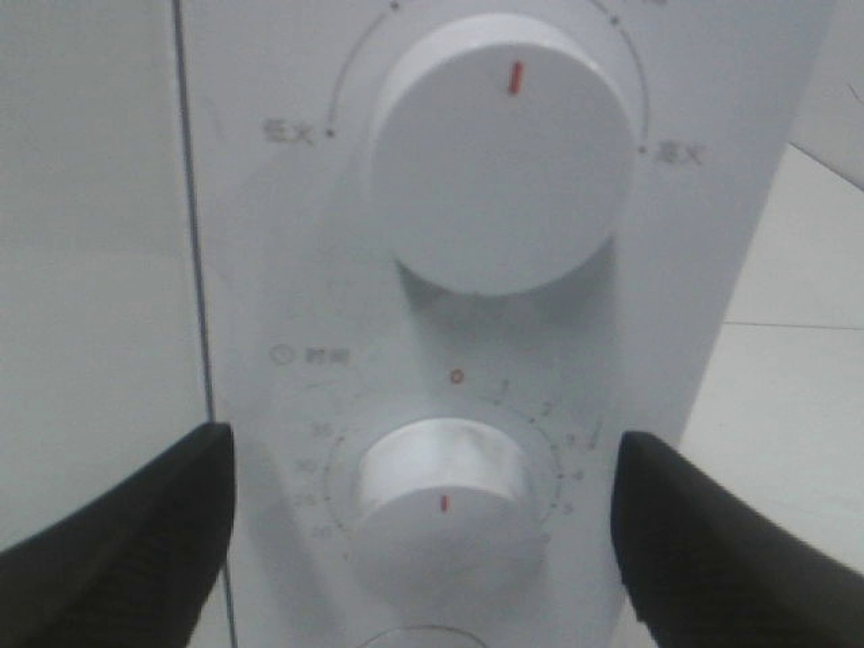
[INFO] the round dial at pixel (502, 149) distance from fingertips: 6 cm
